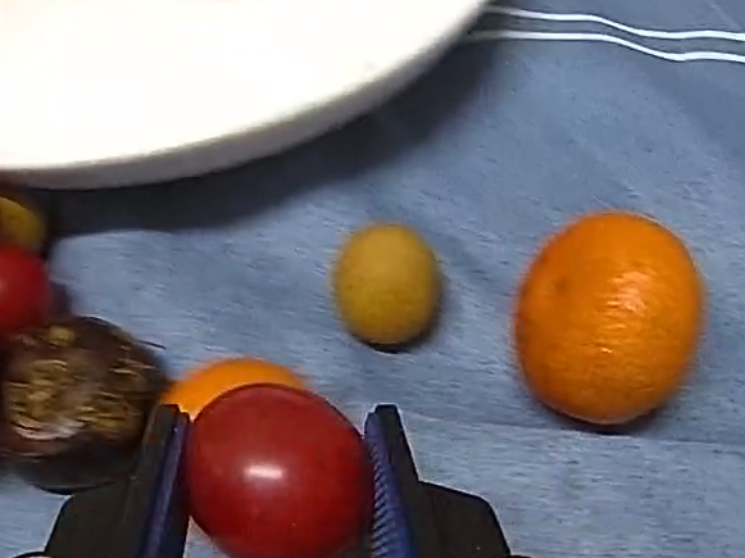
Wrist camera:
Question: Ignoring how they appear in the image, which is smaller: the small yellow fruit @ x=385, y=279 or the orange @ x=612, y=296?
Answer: the small yellow fruit

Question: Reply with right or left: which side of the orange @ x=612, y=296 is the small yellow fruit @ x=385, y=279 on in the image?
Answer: left

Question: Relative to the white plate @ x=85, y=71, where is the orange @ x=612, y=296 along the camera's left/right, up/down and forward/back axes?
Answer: 0.13 m right; 0.07 m down; 0.13 m back

